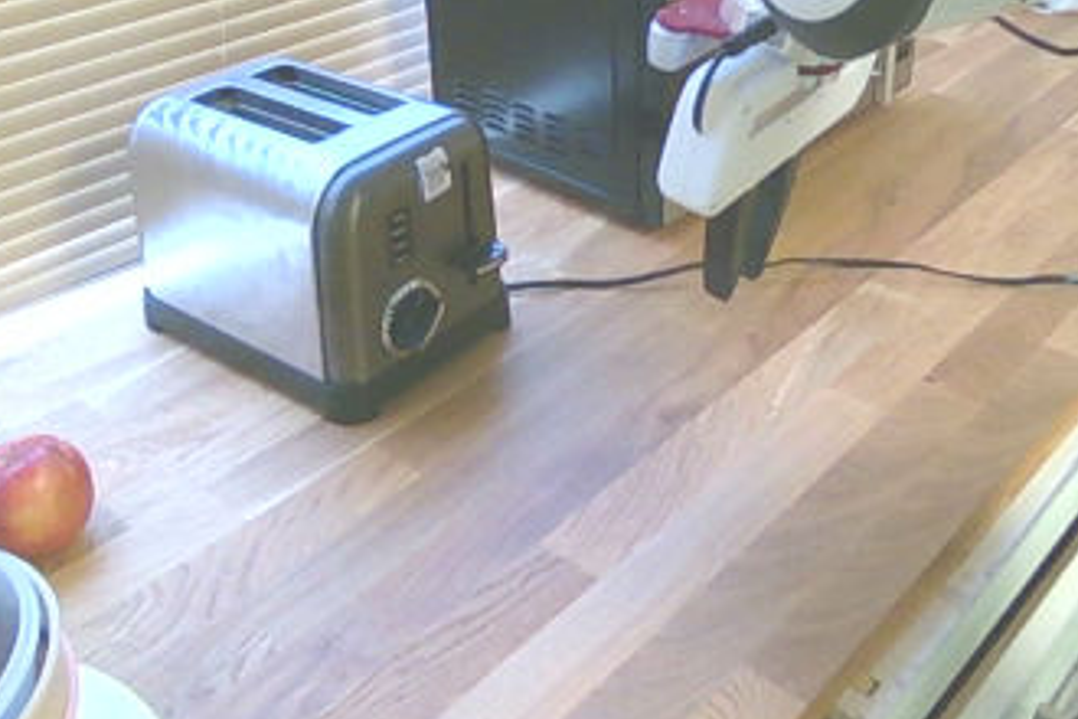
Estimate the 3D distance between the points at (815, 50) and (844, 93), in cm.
22.3
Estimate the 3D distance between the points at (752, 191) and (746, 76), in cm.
9.7
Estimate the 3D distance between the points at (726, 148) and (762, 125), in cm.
4.3
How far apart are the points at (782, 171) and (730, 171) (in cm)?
10.1
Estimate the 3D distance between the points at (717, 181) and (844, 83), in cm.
14.6
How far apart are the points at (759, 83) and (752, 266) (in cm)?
17.9
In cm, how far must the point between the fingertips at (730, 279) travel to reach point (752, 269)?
1.6
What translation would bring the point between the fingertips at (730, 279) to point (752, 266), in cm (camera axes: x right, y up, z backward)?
1.5, 0.8, -0.4
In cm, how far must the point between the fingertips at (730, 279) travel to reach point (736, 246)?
5.2
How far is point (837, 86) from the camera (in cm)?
78.5
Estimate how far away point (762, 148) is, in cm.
72.4
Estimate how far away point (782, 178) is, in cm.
79.4
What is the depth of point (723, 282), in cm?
80.3
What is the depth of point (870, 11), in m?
0.547
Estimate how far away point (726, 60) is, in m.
0.666
